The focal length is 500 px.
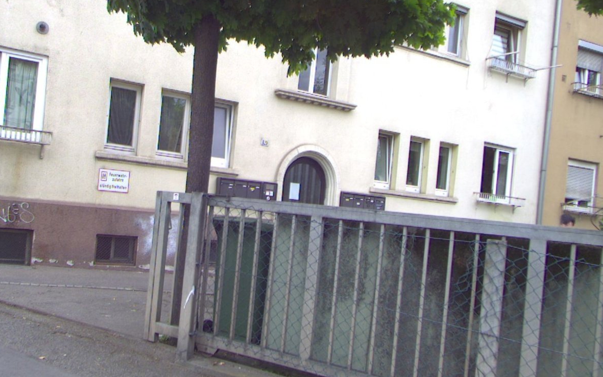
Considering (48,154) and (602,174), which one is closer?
(48,154)

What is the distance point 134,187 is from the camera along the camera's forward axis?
7845 millimetres

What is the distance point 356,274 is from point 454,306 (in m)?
0.63

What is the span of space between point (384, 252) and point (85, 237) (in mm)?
5537

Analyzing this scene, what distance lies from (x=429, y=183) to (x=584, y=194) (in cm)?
547

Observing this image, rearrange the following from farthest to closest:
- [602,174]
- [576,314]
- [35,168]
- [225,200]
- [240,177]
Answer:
1. [602,174]
2. [240,177]
3. [35,168]
4. [225,200]
5. [576,314]

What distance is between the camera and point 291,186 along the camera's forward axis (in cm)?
963

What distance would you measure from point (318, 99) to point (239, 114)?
5.29ft

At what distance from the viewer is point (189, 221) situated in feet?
13.2

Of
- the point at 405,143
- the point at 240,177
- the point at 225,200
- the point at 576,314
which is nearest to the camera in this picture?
the point at 576,314

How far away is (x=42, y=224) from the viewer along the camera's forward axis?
22.9 feet

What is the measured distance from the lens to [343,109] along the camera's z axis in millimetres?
10021

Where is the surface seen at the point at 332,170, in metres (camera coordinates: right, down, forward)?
(0.57, -0.33, 9.94)

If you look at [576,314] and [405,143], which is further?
[405,143]

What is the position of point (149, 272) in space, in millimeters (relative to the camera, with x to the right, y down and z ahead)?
(-2466, 1315, 7884)

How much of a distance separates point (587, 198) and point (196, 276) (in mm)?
9978

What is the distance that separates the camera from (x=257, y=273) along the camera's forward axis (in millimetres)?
3913

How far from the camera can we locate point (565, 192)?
13848mm

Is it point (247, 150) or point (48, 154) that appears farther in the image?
point (247, 150)

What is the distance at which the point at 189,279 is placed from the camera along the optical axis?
7946 millimetres

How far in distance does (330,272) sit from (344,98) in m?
6.83

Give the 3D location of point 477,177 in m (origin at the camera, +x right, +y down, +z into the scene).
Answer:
(3.93, -0.24, 12.18)

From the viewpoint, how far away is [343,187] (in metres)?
10.1
